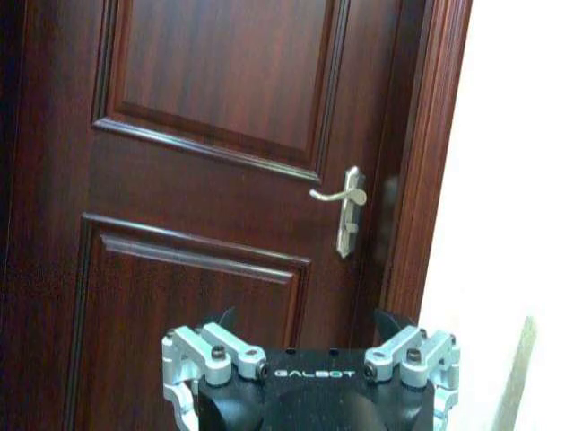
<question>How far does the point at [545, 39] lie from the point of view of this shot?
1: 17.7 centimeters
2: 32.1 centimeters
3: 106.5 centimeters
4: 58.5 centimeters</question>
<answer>4: 58.5 centimeters</answer>
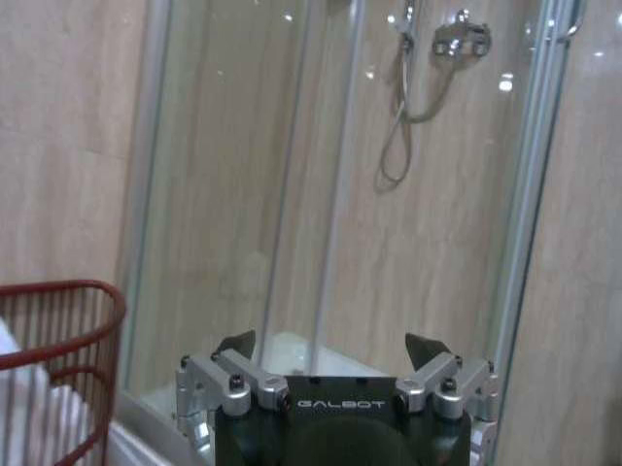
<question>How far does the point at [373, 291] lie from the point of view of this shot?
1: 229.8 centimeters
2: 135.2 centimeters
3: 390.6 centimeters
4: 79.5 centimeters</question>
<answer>2: 135.2 centimeters</answer>
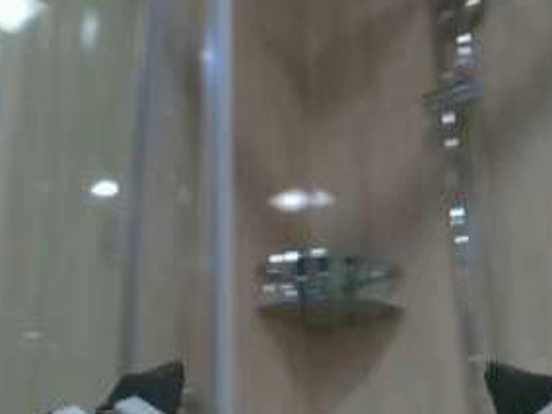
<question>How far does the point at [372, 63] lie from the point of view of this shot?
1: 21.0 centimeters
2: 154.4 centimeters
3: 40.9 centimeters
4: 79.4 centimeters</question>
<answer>2: 154.4 centimeters</answer>
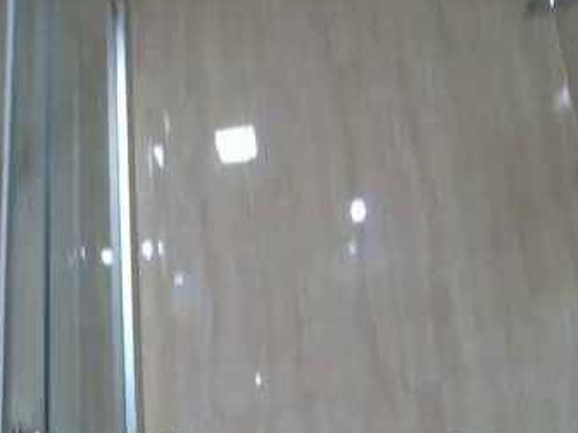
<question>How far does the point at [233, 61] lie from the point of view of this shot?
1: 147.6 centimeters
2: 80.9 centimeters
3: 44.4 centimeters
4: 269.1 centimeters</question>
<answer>1: 147.6 centimeters</answer>
